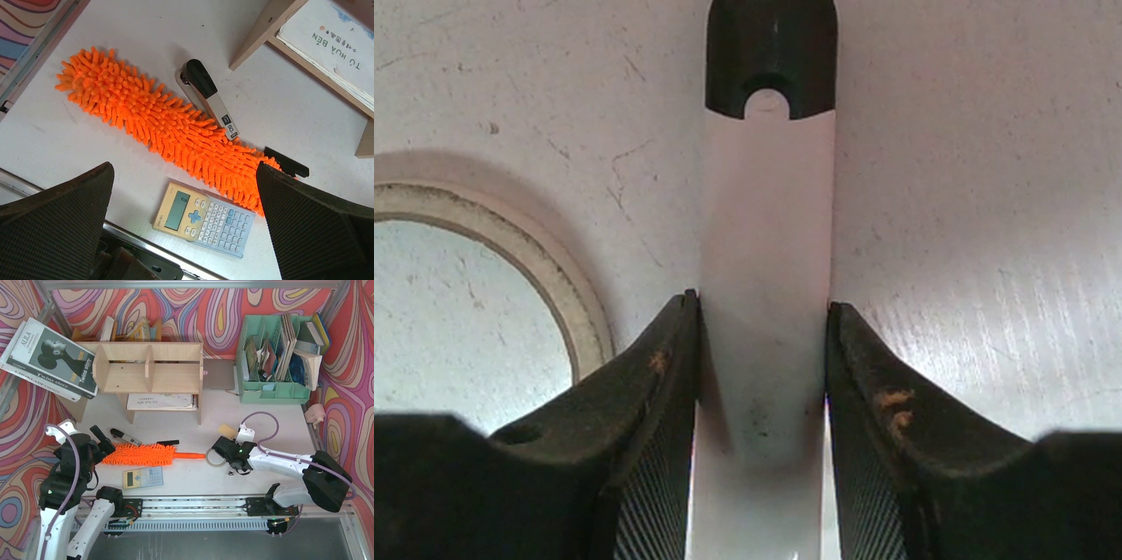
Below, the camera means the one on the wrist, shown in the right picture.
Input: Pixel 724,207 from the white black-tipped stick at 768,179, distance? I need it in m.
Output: 0.01 metres
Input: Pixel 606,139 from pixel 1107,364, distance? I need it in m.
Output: 0.13 metres
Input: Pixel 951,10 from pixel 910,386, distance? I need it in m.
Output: 0.09 metres
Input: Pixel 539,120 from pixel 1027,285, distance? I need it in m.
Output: 0.12 metres
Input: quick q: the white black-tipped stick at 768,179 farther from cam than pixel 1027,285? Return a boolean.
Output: False
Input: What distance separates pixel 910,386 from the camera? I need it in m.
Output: 0.10 metres
